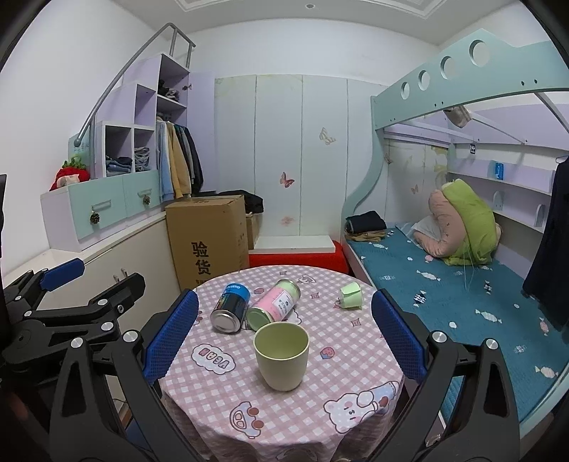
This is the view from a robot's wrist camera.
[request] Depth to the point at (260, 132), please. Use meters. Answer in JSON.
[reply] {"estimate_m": 1.75}
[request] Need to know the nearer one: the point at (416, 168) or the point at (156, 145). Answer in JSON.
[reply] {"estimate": "point at (156, 145)"}
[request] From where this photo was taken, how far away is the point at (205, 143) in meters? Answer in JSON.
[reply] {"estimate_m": 1.71}
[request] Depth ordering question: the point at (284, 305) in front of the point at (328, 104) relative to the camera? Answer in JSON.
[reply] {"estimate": true}
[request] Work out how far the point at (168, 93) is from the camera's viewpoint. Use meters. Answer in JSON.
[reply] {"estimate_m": 1.32}
